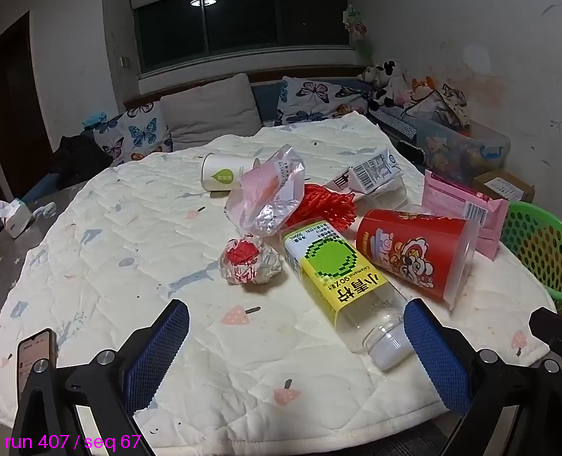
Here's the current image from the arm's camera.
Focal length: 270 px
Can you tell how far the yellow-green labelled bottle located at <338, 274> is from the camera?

212 mm

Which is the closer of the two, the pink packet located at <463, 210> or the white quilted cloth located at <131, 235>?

The pink packet

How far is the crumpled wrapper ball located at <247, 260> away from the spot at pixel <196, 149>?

511 mm

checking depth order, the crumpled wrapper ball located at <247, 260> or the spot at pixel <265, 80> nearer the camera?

The crumpled wrapper ball located at <247, 260>

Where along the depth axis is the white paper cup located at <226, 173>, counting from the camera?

400 mm

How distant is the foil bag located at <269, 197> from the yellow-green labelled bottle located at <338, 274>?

122 mm

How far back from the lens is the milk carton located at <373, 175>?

326 mm

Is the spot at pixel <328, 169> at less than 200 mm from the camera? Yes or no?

No

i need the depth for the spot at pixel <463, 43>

860 mm

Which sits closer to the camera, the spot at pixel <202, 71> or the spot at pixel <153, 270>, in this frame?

The spot at pixel <153, 270>

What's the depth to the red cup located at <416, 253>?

208 mm

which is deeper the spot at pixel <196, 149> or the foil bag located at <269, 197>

The spot at pixel <196, 149>

